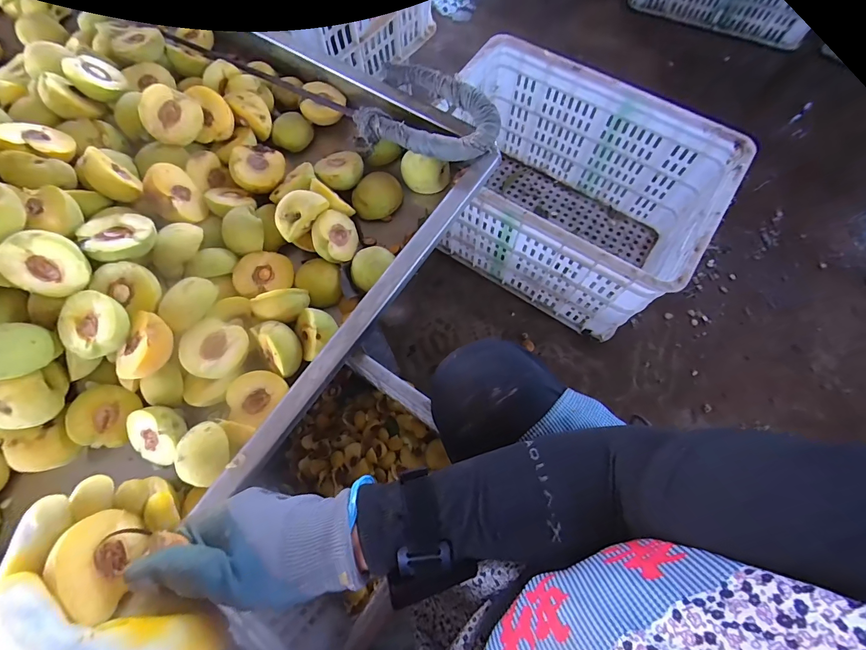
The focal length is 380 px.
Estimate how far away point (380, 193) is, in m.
0.45
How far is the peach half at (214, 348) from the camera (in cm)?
37.4
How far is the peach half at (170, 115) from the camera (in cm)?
45.0
